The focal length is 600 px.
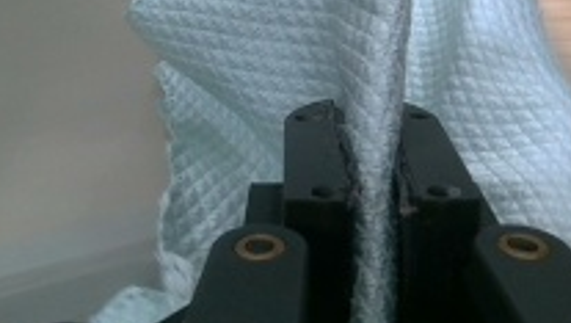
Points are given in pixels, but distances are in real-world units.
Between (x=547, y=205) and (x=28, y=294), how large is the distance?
9.5 cm

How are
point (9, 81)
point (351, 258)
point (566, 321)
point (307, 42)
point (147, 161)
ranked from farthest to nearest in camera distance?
point (9, 81) → point (147, 161) → point (307, 42) → point (351, 258) → point (566, 321)

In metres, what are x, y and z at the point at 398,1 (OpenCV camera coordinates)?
(0.018, -0.026, 0.095)

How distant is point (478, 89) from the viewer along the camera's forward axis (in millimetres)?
101

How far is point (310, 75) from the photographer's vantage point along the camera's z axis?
0.10 m

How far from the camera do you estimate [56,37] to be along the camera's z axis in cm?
15.3

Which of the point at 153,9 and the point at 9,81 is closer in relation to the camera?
the point at 153,9

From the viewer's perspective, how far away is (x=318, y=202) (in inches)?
3.05

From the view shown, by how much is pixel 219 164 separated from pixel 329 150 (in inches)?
1.10

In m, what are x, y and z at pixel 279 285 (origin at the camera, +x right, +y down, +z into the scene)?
(-0.001, 0.013, 0.067)

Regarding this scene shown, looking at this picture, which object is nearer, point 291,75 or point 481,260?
point 481,260

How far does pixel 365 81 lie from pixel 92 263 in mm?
65

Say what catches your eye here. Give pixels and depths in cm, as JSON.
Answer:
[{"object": "pale green waffle-weave cloth", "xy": [277, 23], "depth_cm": 10.5}]

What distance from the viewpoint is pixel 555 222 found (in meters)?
0.09

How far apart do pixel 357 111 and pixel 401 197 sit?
0.02 meters

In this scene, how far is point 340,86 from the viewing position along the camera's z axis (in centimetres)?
10.0

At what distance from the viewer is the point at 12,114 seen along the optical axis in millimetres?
141

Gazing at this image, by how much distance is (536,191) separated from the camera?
0.297 feet
